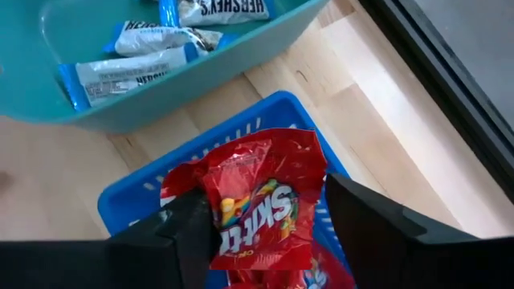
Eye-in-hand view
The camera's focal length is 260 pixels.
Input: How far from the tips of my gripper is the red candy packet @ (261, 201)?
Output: 1.6 cm
